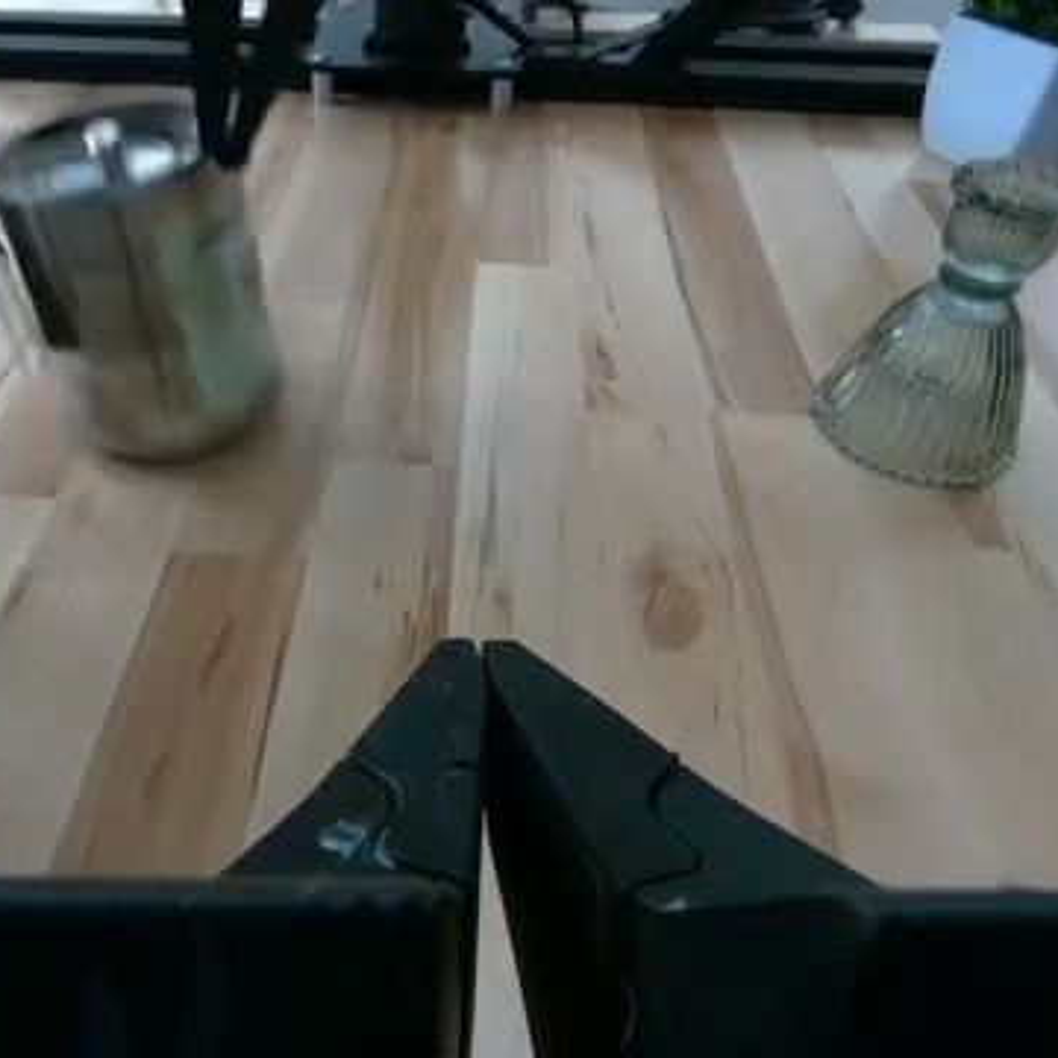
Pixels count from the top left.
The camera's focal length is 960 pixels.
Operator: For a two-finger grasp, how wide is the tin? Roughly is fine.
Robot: Just about 8 centimetres.
